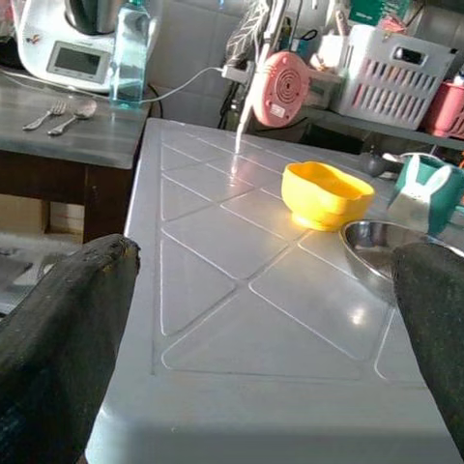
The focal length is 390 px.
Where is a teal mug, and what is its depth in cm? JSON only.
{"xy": [440, 188], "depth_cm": 46.0}
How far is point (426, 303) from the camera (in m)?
0.085
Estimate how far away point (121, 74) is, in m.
0.821
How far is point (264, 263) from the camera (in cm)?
35.5
